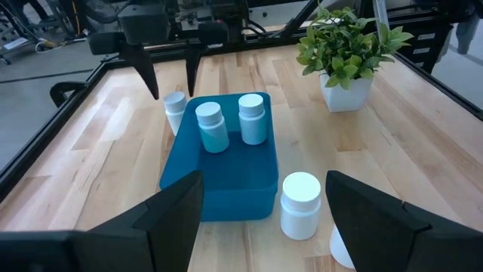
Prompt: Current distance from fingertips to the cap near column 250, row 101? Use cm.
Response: roughly 25.1 cm

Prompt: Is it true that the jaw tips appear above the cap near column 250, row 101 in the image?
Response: no

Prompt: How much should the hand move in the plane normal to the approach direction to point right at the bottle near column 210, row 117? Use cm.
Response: left: 5.7 cm, down: 3.1 cm

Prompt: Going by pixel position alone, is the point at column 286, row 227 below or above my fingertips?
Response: below

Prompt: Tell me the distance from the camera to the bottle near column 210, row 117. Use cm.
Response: roughly 33.7 cm

